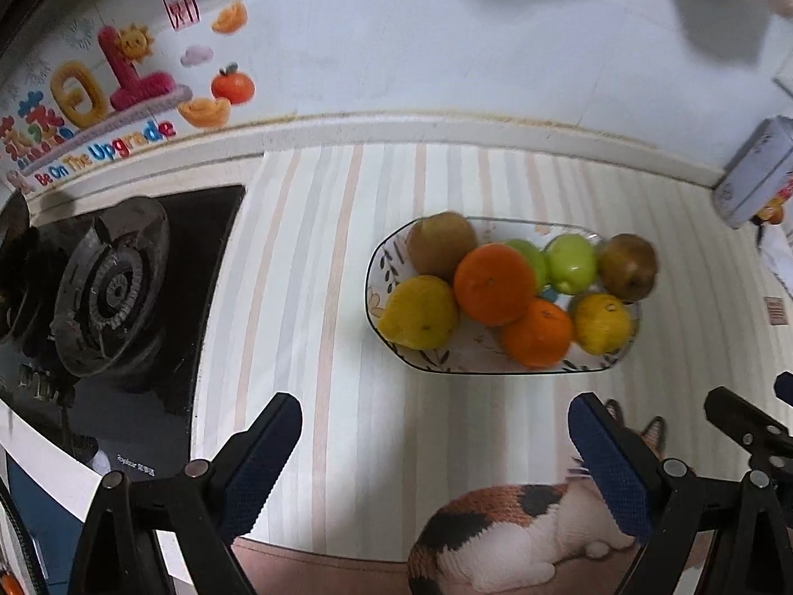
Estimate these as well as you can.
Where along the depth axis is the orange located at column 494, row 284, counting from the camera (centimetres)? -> It's roughly 25.0 centimetres from the lens.
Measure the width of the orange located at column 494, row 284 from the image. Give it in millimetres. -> Something like 62 millimetres.
